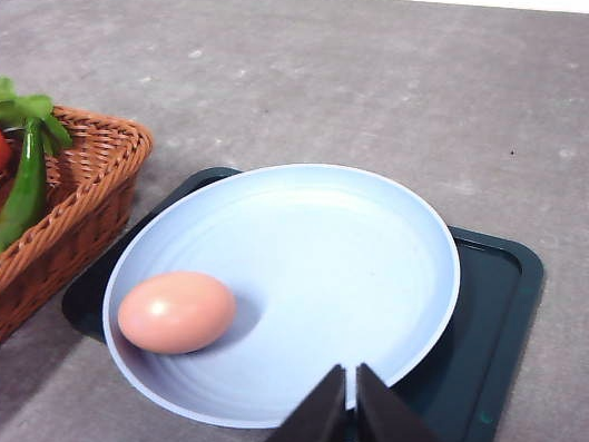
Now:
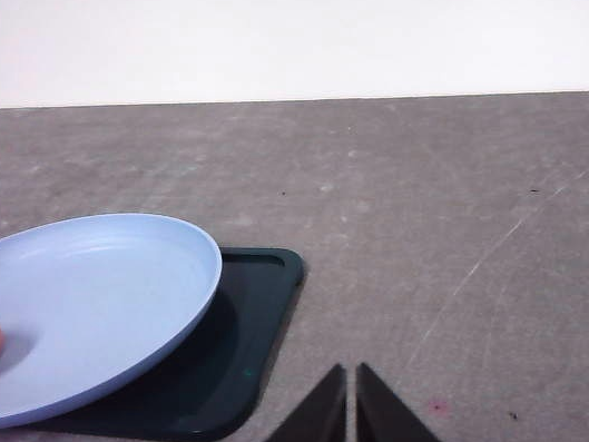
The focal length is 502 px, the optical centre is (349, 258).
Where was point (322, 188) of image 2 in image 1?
[561, 153]
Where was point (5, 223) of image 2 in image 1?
[218, 141]
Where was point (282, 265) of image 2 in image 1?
[518, 268]
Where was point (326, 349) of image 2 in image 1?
[572, 402]
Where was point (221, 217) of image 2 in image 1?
[439, 176]
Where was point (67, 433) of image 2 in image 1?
hidden
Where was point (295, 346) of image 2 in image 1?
[533, 387]
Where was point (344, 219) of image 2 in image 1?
out of view
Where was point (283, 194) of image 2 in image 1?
[512, 154]
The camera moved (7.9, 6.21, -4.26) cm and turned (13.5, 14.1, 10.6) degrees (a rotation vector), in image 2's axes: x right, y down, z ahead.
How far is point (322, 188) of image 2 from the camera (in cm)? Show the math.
In image 1: (561, 153)
Lens distortion: small
With the camera's turn undone = (561, 153) rotated by (-13.5, -14.1, -10.6) degrees = (413, 253)
Parallax in x = 413 - 322 = 91 px
Pixels from centre = 413 - 349 = 64 px
Depth = (focal length * move right - pixels from centre * move ahead) / parallax = (502 * 7.9 - 64 * (-4.26)) / 91 = (3965.8 - (-272.64)) / 91 = 4238.44 / 91 = 46.6 cm
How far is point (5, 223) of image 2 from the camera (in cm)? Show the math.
In image 1: (218, 141)
Lens distortion: small
With the camera's turn undone = (218, 141) rotated by (-13.5, -14.1, -10.6) degrees = (68, 296)
Parallax in y = 296 - 223 = 73 px
Pixels from centre = 296 - 258 = 38 px
Depth = (focal length * move down - pixels from centre * move ahead) / parallax = (502 * 6.21 - 38 * (-4.26)) / 73 = (3117.42 - (-161.88)) / 73 = 3279.3 / 73 = 44.9 cm
